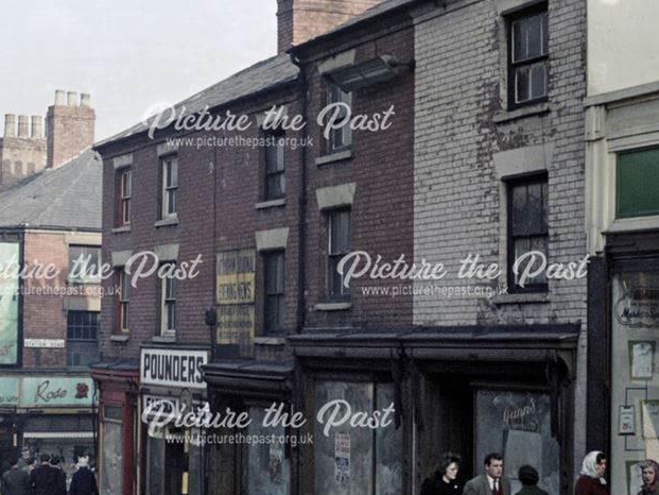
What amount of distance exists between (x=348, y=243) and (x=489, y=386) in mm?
5118

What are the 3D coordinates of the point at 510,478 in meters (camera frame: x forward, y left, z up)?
(18.59, -2.61, -3.33)

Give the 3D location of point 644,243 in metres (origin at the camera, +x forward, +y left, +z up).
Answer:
(16.15, -3.91, 0.04)

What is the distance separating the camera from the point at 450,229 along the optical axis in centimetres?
2009

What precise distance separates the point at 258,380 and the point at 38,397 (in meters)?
20.4

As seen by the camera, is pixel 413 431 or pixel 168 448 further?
pixel 168 448

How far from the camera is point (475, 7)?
19.7m

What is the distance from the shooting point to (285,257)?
25.1m

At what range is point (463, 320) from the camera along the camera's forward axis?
64.6ft

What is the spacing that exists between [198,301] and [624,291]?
45.5ft

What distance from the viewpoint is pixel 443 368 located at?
1972cm

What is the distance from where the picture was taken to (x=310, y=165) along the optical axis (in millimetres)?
24391

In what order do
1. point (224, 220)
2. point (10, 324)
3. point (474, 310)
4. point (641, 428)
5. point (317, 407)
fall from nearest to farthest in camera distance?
point (641, 428) → point (474, 310) → point (317, 407) → point (224, 220) → point (10, 324)

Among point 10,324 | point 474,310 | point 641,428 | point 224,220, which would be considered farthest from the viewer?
point 10,324

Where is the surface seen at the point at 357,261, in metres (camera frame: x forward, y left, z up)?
(22.72, -0.49, -0.25)

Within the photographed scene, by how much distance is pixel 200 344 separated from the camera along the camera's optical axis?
92.6 ft

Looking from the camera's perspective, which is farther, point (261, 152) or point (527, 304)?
point (261, 152)

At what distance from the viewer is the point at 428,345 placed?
1984 cm

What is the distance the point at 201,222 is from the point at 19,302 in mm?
16920

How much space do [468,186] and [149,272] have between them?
13372 mm

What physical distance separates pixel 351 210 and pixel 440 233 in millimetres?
3037

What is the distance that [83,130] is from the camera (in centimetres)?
4916

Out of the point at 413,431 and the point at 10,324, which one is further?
the point at 10,324
